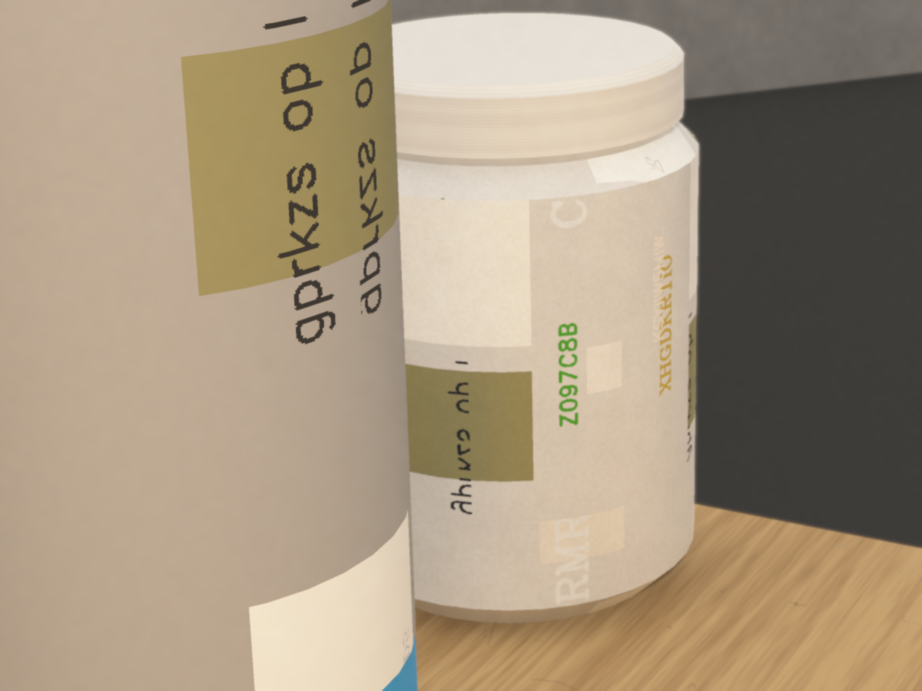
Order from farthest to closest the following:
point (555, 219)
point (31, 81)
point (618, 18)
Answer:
1. point (618, 18)
2. point (555, 219)
3. point (31, 81)

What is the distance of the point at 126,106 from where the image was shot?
0.252 metres

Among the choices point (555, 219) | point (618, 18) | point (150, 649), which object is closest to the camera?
point (150, 649)

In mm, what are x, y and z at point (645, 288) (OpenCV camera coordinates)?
(34, -11, 385)

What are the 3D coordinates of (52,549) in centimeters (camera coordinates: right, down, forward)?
(-5.4, 2.7, 27.3)

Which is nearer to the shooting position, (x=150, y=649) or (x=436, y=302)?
(x=150, y=649)

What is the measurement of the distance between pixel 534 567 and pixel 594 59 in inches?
3.82

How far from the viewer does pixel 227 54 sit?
0.254 meters

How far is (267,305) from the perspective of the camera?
268 mm

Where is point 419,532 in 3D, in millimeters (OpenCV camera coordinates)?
(-8, 36, 397)

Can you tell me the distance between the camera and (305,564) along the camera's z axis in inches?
11.13

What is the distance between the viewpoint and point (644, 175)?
1.242ft

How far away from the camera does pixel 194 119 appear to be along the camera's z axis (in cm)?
25.5

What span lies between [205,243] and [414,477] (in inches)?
5.52

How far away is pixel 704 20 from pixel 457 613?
3.721 m

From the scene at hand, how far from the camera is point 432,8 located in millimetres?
3832

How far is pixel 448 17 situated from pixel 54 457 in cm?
18.4

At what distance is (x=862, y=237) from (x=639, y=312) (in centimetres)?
287.1

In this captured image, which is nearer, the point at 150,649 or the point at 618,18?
the point at 150,649

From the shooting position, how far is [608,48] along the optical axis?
39.2 cm

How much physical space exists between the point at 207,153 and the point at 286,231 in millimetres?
16

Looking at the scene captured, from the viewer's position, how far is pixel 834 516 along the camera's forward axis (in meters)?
2.250
